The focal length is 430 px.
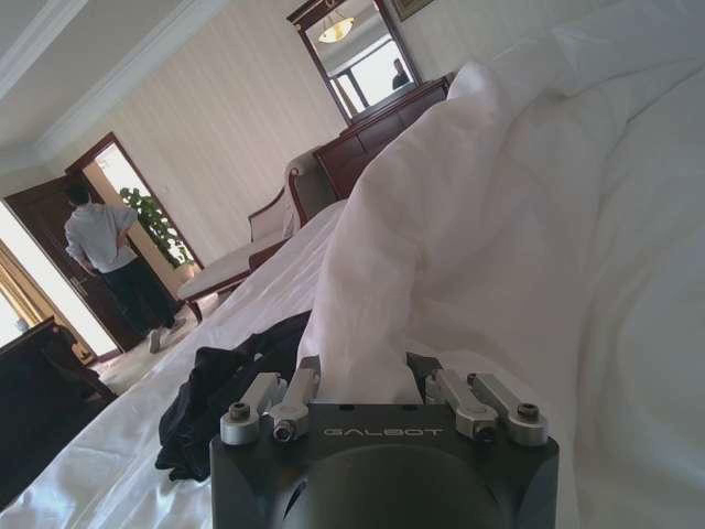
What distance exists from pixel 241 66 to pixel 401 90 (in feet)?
4.688

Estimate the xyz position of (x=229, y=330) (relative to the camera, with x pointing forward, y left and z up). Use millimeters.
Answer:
(1042, 284, -149)

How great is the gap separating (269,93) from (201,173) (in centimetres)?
113.0

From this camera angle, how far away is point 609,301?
338 mm

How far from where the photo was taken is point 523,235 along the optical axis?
11.98 inches

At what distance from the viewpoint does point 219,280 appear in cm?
402.3

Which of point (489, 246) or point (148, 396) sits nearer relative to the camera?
point (489, 246)

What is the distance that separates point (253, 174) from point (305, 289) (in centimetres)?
342.7

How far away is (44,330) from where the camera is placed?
304.3 centimetres

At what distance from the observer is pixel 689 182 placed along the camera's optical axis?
0.399m

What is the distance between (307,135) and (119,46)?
5.825 feet

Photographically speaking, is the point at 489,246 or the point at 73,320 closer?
the point at 489,246

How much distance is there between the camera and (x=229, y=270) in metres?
3.953

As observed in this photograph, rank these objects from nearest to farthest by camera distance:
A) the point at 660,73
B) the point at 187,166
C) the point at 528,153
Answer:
the point at 528,153 → the point at 660,73 → the point at 187,166

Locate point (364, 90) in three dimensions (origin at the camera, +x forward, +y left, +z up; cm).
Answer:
(351.5, -13.5, 145.0)

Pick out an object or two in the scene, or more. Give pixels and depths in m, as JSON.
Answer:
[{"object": "shirt", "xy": [215, 398], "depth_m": 0.616}]

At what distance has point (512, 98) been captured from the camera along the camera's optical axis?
0.425 meters

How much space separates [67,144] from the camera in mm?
4643
